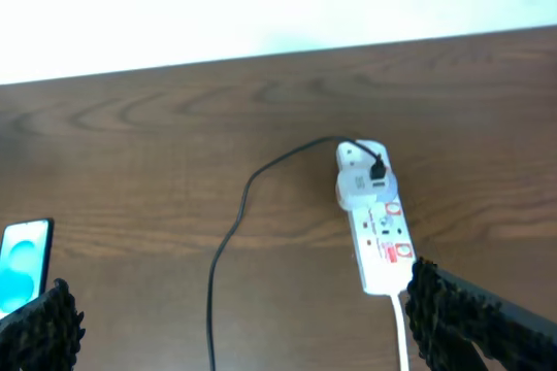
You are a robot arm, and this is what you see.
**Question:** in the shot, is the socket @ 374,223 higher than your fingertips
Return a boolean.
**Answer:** True.

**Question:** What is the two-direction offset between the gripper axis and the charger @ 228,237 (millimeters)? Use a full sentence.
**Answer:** The sideways and vertical offset from the gripper's axis to the charger @ 228,237 is 7 millimeters left and 188 millimeters down.

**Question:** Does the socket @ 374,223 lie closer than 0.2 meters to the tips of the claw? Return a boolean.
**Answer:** false

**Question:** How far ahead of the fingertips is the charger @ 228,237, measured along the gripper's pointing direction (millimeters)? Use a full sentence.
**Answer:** The along-axis distance from the fingertips to the charger @ 228,237 works out to 318 millimeters.

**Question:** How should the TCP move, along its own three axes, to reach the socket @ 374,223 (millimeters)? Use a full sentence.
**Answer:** The hand-frame displacement from the fingertips to the socket @ 374,223 is 178 millimeters right, 149 millimeters down and 293 millimeters forward.

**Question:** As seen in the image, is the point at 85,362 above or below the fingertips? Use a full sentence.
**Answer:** In the image, the point at 85,362 is below the fingertips.

